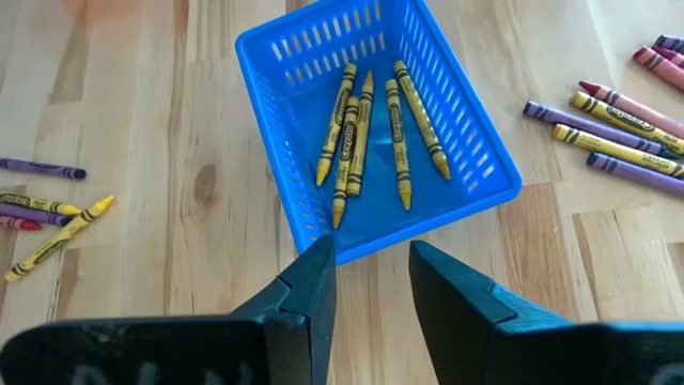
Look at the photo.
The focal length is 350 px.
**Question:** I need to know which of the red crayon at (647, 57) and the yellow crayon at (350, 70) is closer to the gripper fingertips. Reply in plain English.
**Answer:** The yellow crayon is the nearer one.

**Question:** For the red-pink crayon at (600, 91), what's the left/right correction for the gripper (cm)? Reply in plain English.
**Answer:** My estimate is 15.2 centimetres to the right.

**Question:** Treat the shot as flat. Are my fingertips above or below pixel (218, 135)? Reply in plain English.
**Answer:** The fingertips appear below pixel (218, 135) in the shot.

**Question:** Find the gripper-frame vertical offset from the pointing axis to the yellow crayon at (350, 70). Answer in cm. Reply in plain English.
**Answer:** Go 5.1 centimetres up.

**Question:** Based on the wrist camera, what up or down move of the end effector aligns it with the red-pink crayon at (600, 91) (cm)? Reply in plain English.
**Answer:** Looks like 3.9 centimetres up.

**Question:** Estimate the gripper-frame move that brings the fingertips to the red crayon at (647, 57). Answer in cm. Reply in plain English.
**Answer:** It's 18.4 centimetres to the right, 6.0 centimetres up and 14.5 centimetres forward.

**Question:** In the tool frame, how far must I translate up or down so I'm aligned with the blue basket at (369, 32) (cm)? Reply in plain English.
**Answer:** The gripper should go 7.5 centimetres up.

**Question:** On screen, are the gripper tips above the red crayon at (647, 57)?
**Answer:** No.

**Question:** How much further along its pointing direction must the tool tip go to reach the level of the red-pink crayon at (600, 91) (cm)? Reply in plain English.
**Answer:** Approximately 13.5 centimetres.

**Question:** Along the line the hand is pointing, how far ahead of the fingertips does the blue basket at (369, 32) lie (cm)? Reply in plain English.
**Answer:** About 16.3 centimetres.

